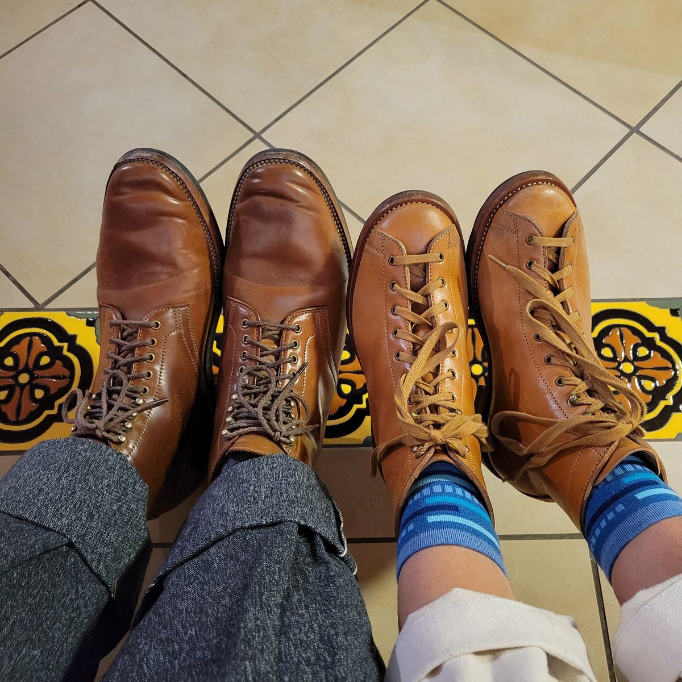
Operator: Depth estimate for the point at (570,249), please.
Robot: The point at (570,249) sits about 28.0 inches away.
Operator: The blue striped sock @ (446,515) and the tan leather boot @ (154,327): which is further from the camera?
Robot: Probably the tan leather boot.
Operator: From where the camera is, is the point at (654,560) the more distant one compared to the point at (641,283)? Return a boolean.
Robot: false
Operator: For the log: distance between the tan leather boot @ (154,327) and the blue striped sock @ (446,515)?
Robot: About 11.8 inches apart.
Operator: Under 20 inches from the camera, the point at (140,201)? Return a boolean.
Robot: false
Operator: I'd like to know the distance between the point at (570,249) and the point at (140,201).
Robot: About 15.4 inches apart.
